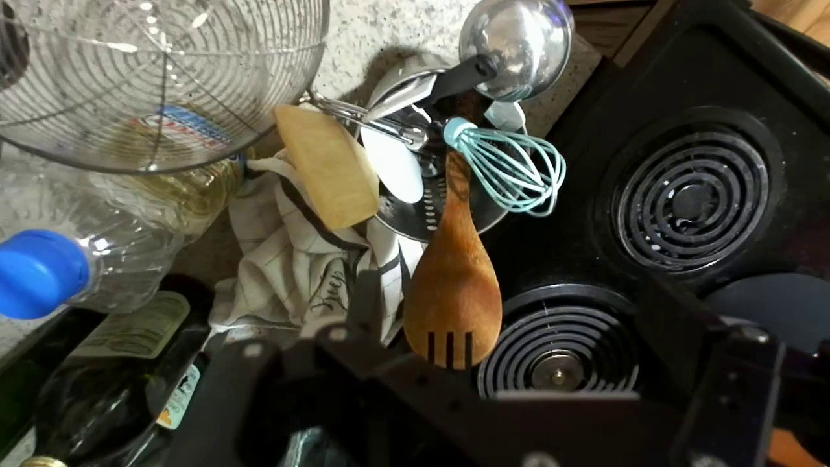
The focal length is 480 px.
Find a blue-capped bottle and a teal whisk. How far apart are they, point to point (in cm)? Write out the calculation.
Blue-capped bottle: pixel (42, 272), depth: about 23.3 cm
Teal whisk: pixel (513, 166), depth: about 29.2 cm
Difference in the image plane: about 24.9 cm
Depth difference = 29.2 - 23.3 = 5.9 cm
Distance = sqrt(difference in the image plane^2 + depth difference^2) = sqrt(24.9^2 + 5.9^2) = 25.6 cm
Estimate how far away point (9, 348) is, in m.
0.529
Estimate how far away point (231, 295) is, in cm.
51.1
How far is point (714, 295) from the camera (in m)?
0.513
